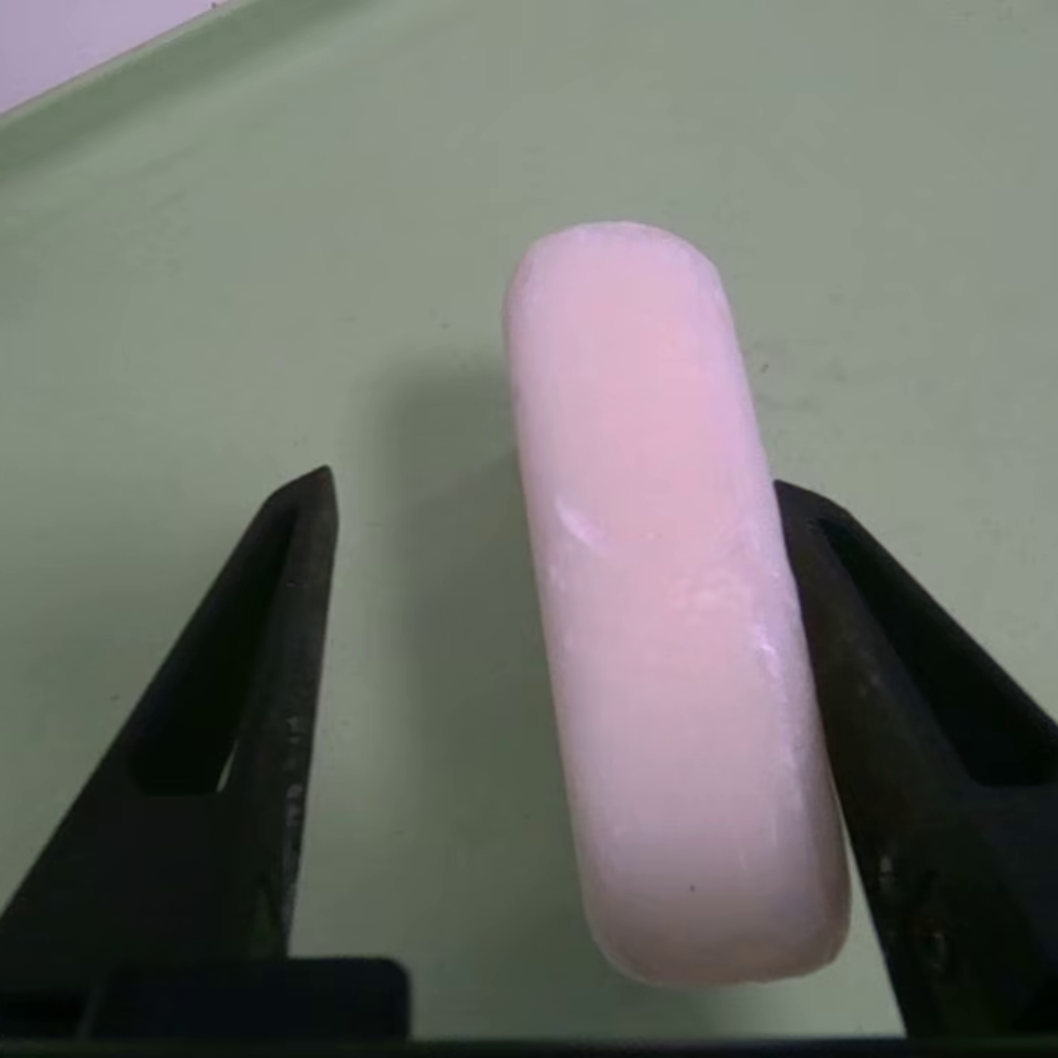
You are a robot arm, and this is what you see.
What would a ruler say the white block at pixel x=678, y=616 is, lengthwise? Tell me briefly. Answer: The overall length of the white block at pixel x=678, y=616 works out to 8.2 centimeters.
